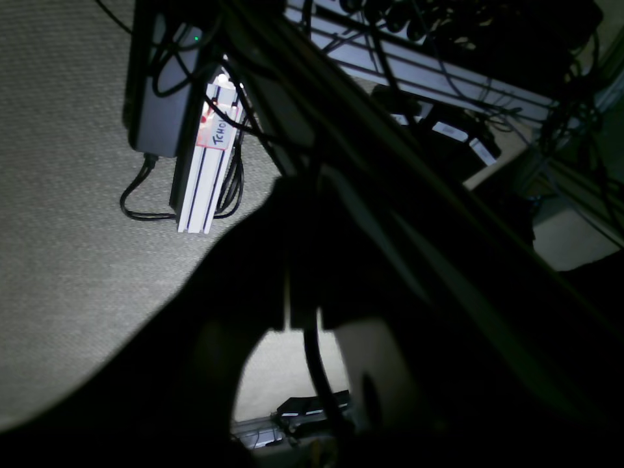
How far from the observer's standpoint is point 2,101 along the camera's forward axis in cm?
54.1

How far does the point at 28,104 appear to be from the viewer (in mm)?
555

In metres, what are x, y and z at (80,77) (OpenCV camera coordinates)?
(-0.371, -0.250, 0.555)

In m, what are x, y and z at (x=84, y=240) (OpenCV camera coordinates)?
(-0.478, 0.013, 0.727)

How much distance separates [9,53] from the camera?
50.8 cm

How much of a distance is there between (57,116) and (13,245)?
299 mm

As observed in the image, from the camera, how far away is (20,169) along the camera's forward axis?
1.995 ft

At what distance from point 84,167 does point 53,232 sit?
16.5cm

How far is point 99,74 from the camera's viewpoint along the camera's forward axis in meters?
0.561

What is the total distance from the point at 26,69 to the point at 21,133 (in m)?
0.109

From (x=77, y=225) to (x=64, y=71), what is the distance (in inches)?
11.85

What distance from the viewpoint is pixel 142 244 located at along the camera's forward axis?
0.777 metres

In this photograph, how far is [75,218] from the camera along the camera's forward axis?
0.693 m

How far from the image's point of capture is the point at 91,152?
630mm

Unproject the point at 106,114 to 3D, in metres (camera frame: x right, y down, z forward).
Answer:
(-0.354, -0.207, 0.600)

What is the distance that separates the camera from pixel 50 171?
2.054 ft

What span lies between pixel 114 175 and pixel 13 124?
6.54 inches
